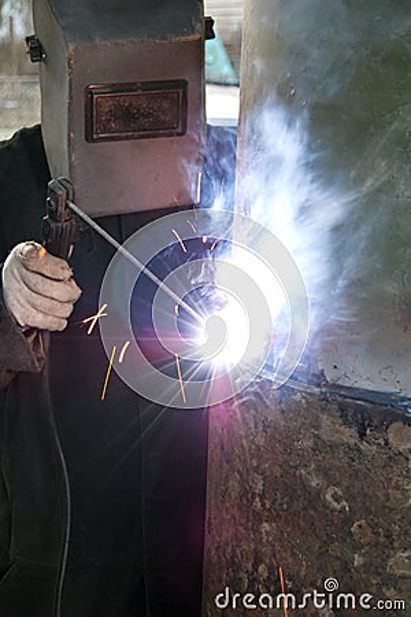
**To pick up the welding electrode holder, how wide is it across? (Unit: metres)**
0.05

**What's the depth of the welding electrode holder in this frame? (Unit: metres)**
1.51

